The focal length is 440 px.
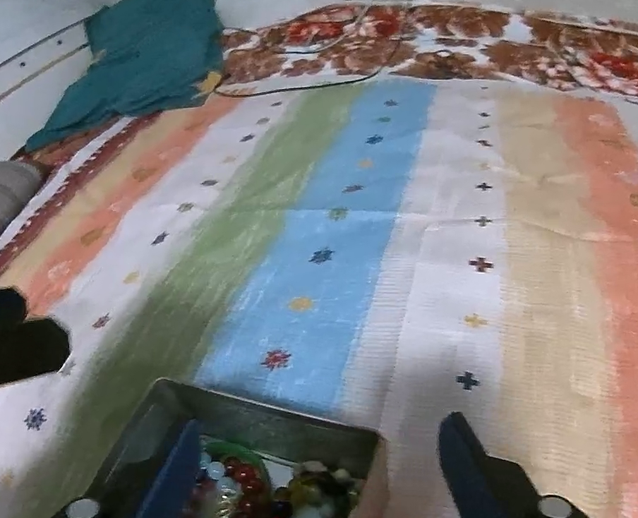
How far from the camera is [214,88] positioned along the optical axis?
0.850m

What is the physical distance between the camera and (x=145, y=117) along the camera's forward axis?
0.815m

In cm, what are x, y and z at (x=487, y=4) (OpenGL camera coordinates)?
(37.6, 60.0, -82.3)

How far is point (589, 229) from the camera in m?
0.361

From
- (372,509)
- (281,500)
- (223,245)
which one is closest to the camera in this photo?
(372,509)

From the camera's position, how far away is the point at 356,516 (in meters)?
0.158

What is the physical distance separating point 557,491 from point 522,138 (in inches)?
17.69

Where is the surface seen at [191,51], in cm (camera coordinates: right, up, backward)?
(-28.9, 48.5, -89.2)

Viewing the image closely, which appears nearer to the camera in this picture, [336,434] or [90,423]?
[336,434]

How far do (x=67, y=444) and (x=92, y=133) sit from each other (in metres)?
0.744

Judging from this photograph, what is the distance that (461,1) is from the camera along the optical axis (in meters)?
0.848

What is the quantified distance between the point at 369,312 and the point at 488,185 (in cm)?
21.2

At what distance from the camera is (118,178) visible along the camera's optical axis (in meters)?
0.618

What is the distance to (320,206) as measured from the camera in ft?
1.507

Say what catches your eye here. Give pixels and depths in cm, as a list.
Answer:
- jewelry (279,514): 22.2 cm

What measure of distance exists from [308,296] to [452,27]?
77.9cm

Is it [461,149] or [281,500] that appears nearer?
[281,500]

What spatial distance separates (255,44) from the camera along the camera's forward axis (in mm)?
955
